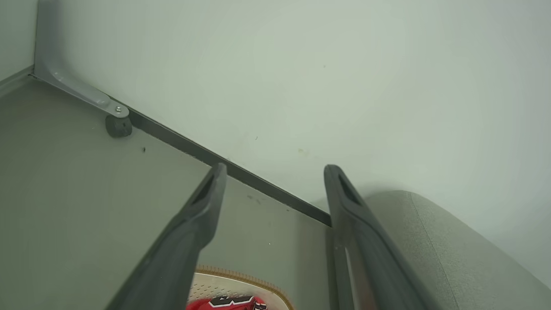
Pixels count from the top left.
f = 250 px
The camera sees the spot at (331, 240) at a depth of 83 cm.
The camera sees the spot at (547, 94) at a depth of 52 cm.
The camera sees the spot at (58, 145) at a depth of 51 cm.
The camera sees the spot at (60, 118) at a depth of 55 cm.
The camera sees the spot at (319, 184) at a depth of 75 cm.
